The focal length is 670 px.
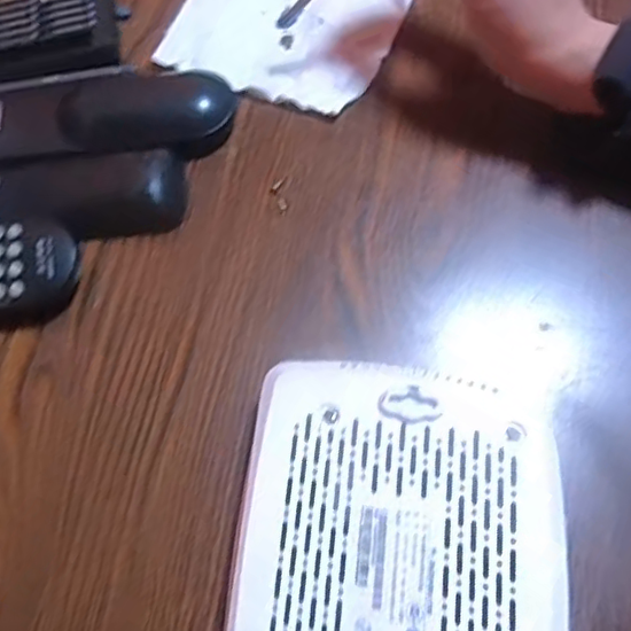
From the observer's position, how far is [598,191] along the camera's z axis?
366 millimetres

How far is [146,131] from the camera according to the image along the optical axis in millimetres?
362

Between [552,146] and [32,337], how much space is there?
0.29 metres

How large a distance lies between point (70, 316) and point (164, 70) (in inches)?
6.02

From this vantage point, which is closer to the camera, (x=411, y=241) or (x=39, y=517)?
(x=39, y=517)

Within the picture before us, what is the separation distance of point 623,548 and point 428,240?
170 millimetres

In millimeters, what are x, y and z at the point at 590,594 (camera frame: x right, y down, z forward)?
(120, 122, 302)

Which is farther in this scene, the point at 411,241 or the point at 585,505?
the point at 411,241

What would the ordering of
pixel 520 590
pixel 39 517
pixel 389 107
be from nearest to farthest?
pixel 520 590 → pixel 39 517 → pixel 389 107

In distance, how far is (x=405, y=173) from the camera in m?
0.37

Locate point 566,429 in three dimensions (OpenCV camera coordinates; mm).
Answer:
(119, 55, 329)

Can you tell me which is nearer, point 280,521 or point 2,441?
point 280,521

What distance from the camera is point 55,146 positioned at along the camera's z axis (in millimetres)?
354

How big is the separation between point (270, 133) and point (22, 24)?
0.538 feet

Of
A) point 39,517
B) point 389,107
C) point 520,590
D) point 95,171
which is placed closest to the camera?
point 520,590

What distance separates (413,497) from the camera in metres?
0.28

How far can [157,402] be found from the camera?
33.1 cm

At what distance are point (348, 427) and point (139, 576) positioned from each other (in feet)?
0.38

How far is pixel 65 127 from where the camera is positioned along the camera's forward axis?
359mm

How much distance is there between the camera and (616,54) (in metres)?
0.33

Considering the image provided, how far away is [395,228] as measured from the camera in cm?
35.9

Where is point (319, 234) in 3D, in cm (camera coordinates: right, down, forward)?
(0.2, -4.3, 35.7)

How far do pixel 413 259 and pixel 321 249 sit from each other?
0.157 ft
